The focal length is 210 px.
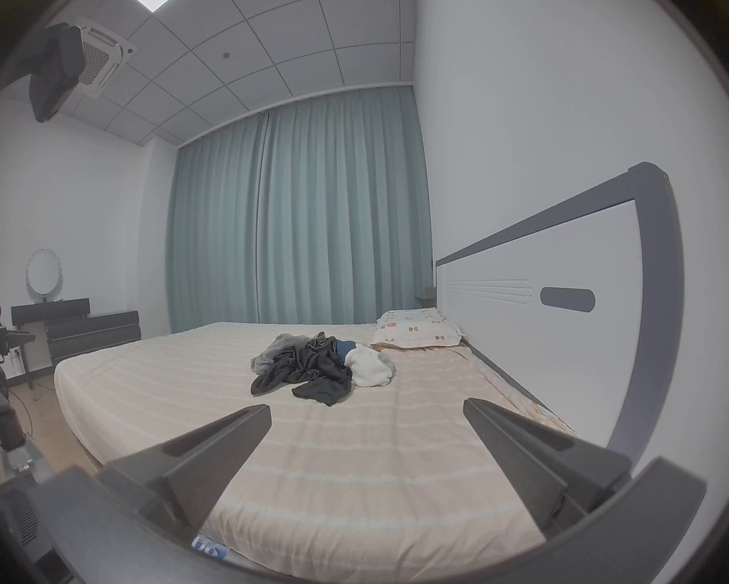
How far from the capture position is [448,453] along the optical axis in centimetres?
30.0

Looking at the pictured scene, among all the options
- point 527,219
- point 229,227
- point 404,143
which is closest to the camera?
point 527,219

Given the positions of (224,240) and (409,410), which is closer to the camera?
(409,410)

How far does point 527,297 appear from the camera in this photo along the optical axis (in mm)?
450

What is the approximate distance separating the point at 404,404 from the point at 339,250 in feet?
5.227

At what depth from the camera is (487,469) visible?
24.5 cm

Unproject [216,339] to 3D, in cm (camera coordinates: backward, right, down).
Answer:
(-113.2, -93.2, 29.1)

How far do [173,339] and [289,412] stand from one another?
128.8 centimetres

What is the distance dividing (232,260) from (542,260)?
2.474 m

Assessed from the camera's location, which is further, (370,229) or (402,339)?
(370,229)

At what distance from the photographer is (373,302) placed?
74.20 inches

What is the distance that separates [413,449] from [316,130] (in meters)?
2.618

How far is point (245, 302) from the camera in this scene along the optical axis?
6.641 ft

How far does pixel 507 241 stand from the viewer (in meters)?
0.538

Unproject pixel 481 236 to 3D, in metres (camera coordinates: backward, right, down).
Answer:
(-0.741, 0.450, -0.218)

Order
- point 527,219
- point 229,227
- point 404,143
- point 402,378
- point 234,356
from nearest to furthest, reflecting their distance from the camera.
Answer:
1. point 527,219
2. point 402,378
3. point 234,356
4. point 404,143
5. point 229,227

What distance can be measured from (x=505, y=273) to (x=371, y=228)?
4.749 ft

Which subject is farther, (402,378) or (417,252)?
(417,252)

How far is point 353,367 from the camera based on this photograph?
0.637 meters

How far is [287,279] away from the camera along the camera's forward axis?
6.463 ft

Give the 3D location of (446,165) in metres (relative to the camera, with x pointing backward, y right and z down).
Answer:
(-1.117, 0.496, -0.763)

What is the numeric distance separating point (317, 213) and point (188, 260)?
178.0 centimetres

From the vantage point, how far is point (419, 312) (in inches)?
54.11
